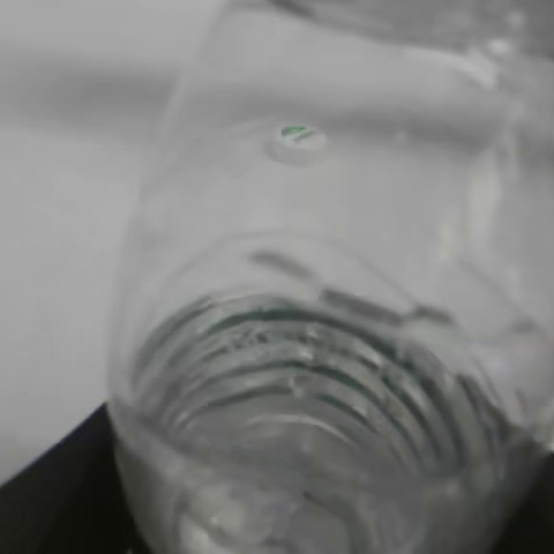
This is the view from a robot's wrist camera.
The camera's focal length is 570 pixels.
Does the end effector have to travel left to line up with the bottle at x=362, y=259? (Y/N)
N

